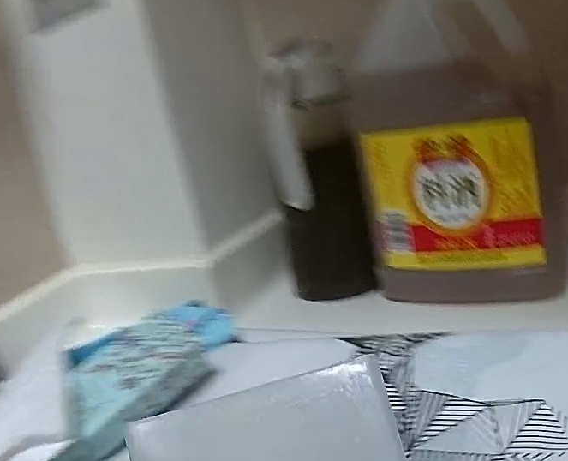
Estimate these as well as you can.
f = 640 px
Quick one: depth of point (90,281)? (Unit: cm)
The depth of point (90,281) is 54.7 centimeters.
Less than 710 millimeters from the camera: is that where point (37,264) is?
Yes
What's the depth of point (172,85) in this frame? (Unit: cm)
Point (172,85) sits 47.6 centimeters from the camera.
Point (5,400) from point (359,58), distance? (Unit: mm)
Taking depth into account, point (5,400) and point (359,58) are 321 millimeters apart.
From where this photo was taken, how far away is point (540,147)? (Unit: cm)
Relative to the camera, point (540,147) sits at a depth of 39.2 centimeters.
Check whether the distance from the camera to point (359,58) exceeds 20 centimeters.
Yes
